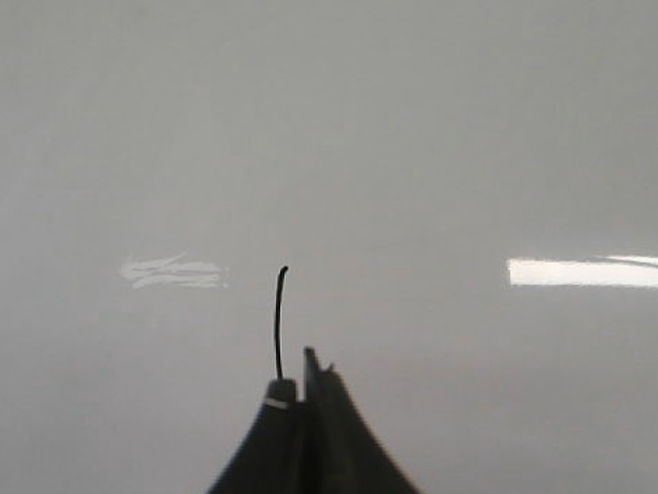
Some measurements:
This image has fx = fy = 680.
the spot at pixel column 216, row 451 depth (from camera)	17.1 in.
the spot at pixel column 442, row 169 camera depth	16.0 in.
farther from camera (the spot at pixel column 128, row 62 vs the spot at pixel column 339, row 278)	The spot at pixel column 128, row 62.
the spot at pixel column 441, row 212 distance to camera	15.9 in.
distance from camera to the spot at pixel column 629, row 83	14.9 in.
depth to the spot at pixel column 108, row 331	18.6 in.
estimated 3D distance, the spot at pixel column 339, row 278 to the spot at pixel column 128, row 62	9.0 in.
